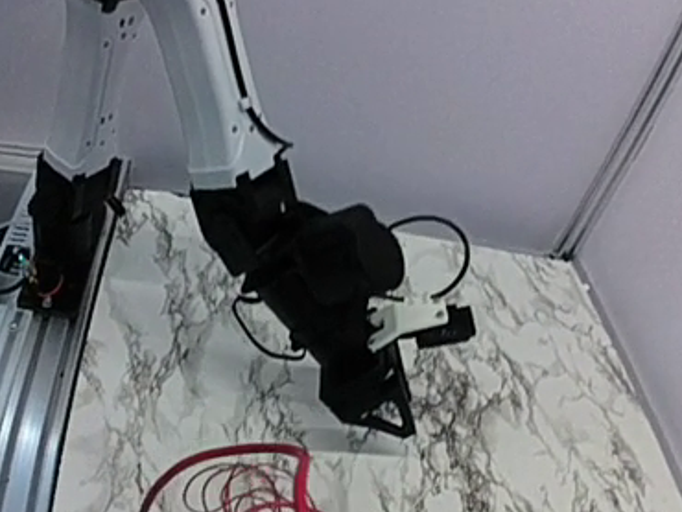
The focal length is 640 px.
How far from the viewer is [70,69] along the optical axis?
51.5 cm

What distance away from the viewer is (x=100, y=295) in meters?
0.670

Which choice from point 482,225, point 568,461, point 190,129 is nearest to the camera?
point 190,129

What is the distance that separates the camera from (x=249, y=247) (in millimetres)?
499

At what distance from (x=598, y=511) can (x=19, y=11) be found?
0.919 m

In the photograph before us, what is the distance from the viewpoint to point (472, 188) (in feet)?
3.207

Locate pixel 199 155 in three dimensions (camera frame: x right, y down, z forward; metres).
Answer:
(-0.108, -0.078, 0.479)

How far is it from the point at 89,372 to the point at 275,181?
0.273 metres

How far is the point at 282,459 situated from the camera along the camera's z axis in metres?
0.578

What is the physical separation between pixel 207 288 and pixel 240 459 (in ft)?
0.757

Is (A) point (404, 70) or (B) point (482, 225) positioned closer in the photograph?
(A) point (404, 70)

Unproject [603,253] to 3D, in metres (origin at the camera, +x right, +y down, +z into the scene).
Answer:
(0.426, -0.007, 0.974)

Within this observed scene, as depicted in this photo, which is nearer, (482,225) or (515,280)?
(515,280)

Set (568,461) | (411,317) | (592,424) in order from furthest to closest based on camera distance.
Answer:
(592,424)
(568,461)
(411,317)

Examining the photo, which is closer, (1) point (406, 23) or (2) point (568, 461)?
(2) point (568, 461)

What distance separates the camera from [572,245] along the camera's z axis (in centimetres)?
104.7

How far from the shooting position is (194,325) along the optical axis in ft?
2.222

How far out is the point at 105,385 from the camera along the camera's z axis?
1.907 ft

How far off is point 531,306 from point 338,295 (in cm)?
48.2

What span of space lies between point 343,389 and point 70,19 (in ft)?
1.299

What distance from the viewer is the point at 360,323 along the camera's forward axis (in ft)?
1.761

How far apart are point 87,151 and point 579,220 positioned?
0.789 metres

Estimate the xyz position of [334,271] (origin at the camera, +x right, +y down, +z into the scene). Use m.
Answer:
(-0.005, 0.012, 0.485)
